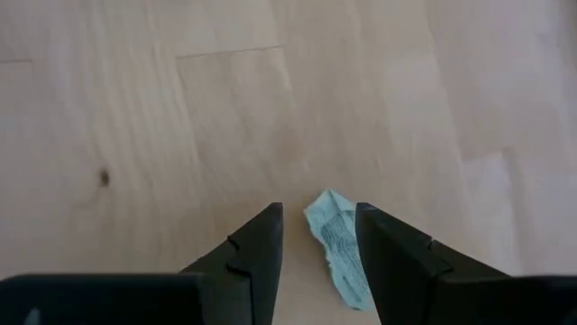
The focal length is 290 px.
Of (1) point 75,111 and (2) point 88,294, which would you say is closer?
(2) point 88,294

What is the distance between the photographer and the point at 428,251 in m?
0.07

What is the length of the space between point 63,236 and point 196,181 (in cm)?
4.8

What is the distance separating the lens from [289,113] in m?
0.13

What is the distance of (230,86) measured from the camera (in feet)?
0.41

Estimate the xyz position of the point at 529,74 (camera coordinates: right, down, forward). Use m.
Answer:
(0.161, -0.060, 0.195)

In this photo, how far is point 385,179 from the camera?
0.484 feet

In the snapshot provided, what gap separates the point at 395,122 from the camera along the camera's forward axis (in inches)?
6.02

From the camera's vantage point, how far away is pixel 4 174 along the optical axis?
0.317ft

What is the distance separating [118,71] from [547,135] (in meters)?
0.26

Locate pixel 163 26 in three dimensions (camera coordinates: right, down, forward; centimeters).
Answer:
(-5.2, -5.6, 11.8)

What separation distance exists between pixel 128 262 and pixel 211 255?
0.197 feet

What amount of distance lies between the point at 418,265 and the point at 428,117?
0.391 feet

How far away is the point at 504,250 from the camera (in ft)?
0.56

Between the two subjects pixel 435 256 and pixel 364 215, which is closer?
pixel 435 256

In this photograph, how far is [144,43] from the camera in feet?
0.38
